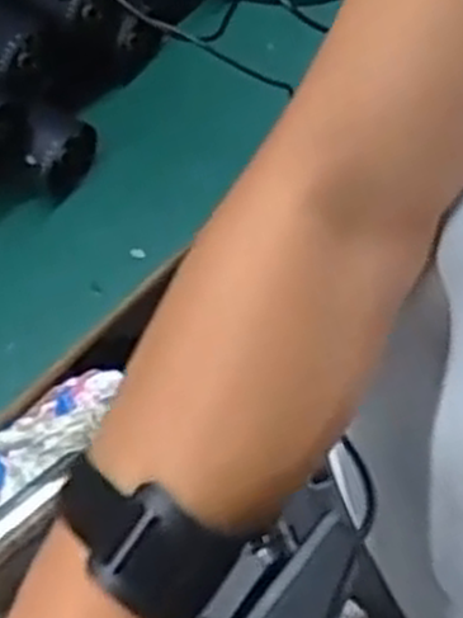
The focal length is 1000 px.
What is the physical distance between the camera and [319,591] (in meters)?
0.338

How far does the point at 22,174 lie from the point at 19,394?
0.483ft

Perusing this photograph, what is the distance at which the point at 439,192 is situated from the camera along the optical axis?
0.316 meters

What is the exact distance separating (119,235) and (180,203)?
0.047 m

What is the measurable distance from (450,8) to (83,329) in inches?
16.89

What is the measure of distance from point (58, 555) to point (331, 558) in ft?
0.291

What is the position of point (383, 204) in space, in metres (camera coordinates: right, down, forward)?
(0.049, -0.034, 0.319)

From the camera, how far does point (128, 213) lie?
67.8 cm

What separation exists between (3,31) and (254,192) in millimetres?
357

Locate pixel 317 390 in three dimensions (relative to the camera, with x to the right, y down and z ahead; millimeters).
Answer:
(28, 26, 331)

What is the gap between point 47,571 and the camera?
0.338 metres

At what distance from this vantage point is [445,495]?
1.335 feet

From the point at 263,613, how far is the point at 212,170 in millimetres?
408

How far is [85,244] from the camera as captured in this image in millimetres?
670

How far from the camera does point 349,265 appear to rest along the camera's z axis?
1.071ft

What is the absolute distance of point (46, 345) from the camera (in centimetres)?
65.8

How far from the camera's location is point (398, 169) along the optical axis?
309 millimetres

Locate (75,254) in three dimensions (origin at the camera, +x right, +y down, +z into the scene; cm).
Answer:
(-10.3, -3.7, 66.6)
